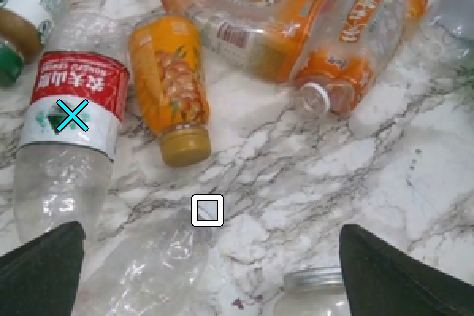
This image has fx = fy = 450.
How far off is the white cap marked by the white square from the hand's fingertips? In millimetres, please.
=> around 190 millimetres
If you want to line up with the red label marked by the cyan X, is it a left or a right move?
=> left
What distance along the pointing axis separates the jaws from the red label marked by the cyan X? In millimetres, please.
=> around 161 millimetres
